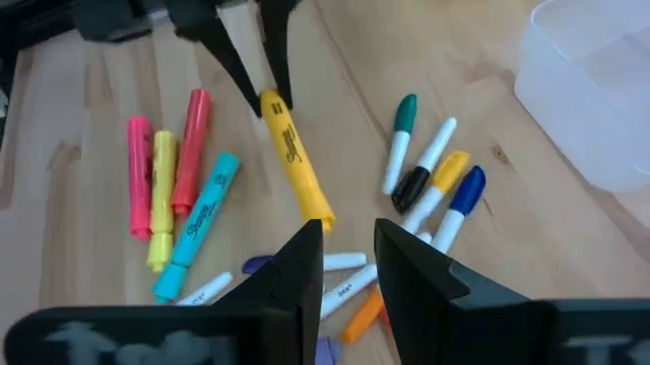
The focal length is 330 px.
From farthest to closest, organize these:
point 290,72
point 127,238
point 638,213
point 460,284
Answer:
point 290,72
point 127,238
point 638,213
point 460,284

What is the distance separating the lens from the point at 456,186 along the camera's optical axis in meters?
0.241

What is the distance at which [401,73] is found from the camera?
11.50 inches

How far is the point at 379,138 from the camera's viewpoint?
0.883 feet

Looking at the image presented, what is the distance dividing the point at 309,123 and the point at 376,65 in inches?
3.26

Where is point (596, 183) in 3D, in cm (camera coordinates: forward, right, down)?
(21.4, 18.0, 0.2)

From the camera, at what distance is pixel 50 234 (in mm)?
292

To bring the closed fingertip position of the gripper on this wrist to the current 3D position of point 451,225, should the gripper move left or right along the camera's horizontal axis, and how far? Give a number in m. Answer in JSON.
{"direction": "right", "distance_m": 0.076}

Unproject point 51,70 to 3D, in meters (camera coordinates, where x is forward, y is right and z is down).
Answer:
(0.395, -0.327, -0.133)

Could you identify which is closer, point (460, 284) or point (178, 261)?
point (460, 284)

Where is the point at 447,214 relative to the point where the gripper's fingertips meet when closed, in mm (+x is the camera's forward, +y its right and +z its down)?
(118, 75, 5)

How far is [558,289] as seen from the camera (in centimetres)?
20.2

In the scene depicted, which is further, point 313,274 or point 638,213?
point 638,213

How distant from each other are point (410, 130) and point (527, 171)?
0.088 m

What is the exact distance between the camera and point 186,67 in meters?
0.350

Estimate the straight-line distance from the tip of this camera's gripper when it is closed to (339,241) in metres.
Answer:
0.133

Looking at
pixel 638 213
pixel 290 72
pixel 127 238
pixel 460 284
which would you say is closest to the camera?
pixel 460 284

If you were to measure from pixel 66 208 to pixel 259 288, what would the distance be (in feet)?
1.070

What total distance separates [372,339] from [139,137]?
0.258 metres

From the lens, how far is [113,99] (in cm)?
35.1

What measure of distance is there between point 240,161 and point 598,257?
0.265 m

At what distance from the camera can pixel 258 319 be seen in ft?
0.113

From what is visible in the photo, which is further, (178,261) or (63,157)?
(63,157)

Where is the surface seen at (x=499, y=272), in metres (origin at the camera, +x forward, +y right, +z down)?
(0.213, 0.115, 0.060)

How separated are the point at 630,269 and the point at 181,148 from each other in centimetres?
34.5

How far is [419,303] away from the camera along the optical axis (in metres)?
0.071

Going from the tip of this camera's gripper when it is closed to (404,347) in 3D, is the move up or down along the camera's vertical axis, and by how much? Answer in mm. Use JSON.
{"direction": "down", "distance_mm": 23}
